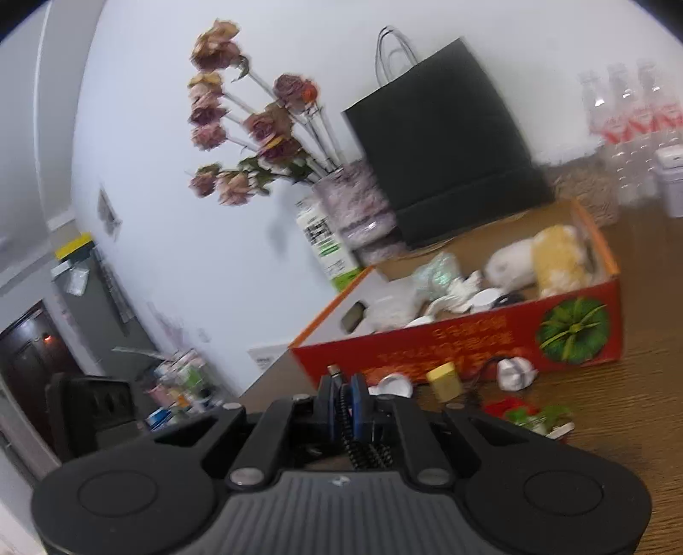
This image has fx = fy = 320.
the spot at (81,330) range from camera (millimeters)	2031
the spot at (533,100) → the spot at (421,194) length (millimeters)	265
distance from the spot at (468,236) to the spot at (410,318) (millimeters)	139
